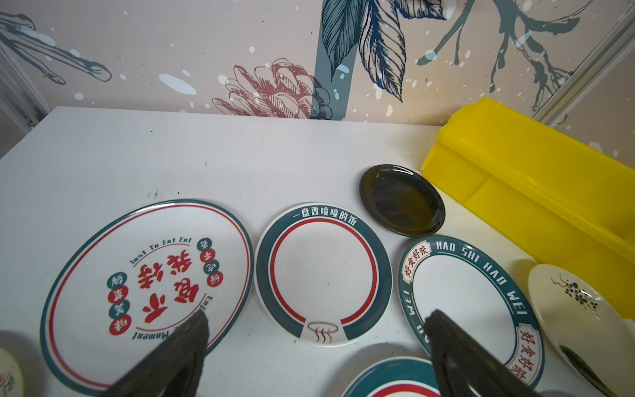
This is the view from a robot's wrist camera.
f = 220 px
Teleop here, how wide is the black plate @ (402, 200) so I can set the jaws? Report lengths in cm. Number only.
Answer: 15.0
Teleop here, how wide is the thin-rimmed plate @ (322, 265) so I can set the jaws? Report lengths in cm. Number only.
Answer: 17.8
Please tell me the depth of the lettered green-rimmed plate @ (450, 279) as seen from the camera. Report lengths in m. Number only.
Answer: 0.323
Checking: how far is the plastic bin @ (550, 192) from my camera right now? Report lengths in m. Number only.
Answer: 0.320
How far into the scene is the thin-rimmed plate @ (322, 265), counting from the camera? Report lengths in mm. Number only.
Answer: 311
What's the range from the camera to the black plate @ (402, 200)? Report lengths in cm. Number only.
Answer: 40.0
